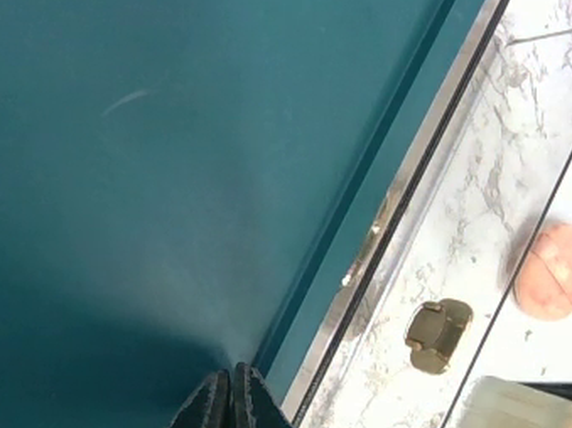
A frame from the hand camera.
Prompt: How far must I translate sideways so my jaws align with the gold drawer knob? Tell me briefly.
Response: From here, 10.0 centimeters to the right.

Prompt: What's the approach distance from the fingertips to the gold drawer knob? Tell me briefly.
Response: 10.7 centimeters more.

